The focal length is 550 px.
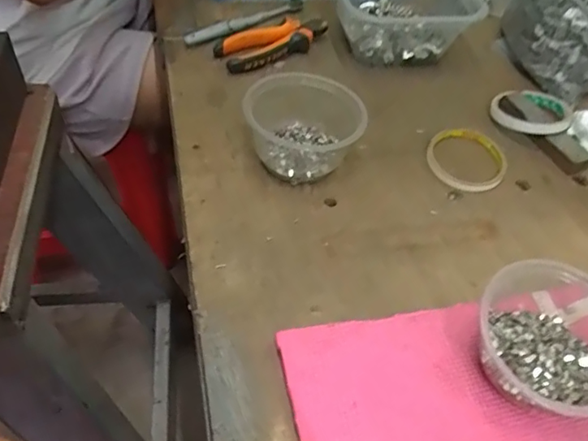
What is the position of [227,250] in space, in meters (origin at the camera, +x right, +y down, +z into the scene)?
(-0.058, 0.026, 0.481)

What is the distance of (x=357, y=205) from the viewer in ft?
1.737

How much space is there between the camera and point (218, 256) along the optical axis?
474mm

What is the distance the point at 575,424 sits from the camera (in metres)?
0.400

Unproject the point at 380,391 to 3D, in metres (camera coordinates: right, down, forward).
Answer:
(0.063, 0.125, 0.403)

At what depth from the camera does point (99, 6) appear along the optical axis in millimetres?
847

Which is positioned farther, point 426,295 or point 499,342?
point 426,295

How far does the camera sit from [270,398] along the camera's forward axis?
1.320 feet

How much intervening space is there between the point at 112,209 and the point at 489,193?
56.2 centimetres

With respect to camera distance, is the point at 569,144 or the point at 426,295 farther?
the point at 569,144

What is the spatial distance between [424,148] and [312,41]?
0.206 m

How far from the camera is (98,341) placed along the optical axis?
47.90 inches

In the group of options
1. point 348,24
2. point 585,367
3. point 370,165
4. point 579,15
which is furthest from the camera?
point 348,24

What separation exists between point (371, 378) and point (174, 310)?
70.4 centimetres

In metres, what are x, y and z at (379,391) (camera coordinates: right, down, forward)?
(0.063, 0.125, 0.403)

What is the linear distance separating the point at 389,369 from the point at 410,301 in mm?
78

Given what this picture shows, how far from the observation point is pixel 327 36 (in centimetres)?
69.2

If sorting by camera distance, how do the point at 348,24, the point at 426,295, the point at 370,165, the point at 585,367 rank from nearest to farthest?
the point at 585,367 → the point at 426,295 → the point at 370,165 → the point at 348,24

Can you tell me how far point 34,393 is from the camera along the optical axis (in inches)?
23.39

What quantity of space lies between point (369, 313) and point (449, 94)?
12.78 inches

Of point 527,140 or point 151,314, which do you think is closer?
point 527,140

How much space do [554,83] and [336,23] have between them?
276 mm

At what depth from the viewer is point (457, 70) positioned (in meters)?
0.698
